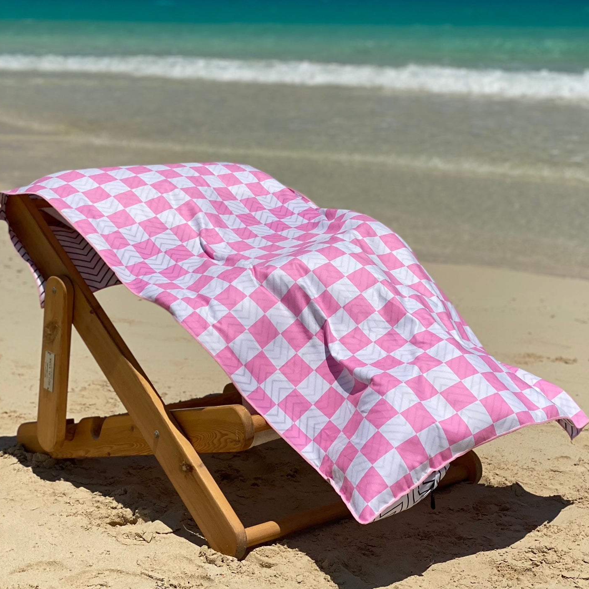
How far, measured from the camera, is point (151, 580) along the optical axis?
7.94 feet

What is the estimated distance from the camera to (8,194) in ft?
9.29

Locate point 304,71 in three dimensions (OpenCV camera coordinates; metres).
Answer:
(0.18, -3.97, 14.13)

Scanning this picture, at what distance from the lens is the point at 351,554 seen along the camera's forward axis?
2612mm

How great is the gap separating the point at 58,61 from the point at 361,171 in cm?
1041

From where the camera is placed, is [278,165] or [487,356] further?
[278,165]

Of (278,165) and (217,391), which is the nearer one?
(217,391)

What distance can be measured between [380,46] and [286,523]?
1657cm

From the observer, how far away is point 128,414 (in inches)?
109

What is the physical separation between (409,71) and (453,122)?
3.98 m

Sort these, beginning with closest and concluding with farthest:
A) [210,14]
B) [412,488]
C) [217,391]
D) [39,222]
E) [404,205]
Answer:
[412,488] → [39,222] → [217,391] → [404,205] → [210,14]

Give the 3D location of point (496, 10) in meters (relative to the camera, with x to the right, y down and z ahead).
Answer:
(6.81, -9.58, 26.69)

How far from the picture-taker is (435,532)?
9.10 feet

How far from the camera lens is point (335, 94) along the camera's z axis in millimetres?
12204

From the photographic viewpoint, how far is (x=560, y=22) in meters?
22.6

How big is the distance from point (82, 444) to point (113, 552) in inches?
22.6

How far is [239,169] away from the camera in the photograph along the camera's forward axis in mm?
3339

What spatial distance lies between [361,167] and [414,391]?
5956mm

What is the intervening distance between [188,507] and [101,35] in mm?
20661

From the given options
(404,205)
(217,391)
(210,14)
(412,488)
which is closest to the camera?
(412,488)

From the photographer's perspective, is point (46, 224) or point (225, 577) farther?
point (46, 224)

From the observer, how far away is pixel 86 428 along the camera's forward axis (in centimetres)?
299

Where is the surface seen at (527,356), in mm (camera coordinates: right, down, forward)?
(1256, 337, 4283)
